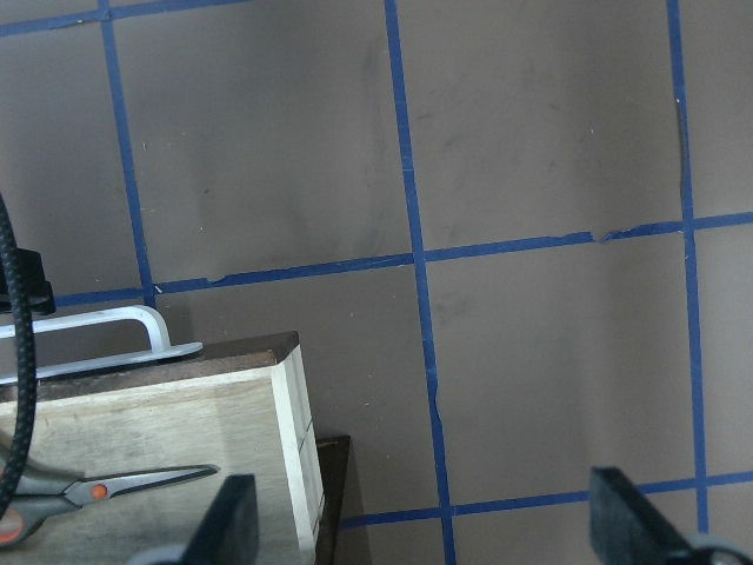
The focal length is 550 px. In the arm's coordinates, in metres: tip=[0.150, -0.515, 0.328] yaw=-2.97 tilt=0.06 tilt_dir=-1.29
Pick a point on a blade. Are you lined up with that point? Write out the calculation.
Blade: pixel (87, 491)
Where the gripper would land: (398, 330)
Gap right in the image ≈ -0.213 m
Gap up in the image ≈ -0.087 m
Image right, in the arm's axes = (cos(yaw), sin(yaw)) = (cos(-2.97), sin(-2.97)) = (-0.985, -0.171)
Image up, in the arm's axes = (-sin(yaw), cos(yaw)) = (0.171, -0.985)
Move = gap right × image right + gap up × image up = -0.213 × (-0.985, -0.171) + (-0.087) × (0.171, -0.985) = (0.195, 0.122) m
Goal = tip + move = (0.150, -0.515) + (0.195, 0.122) = (0.345, -0.393) m
Length of the move = √(0.195² + 0.122²) = 0.230 m
Lined up (within 0.02 m)? 0.230 ≥ 0.02, so no
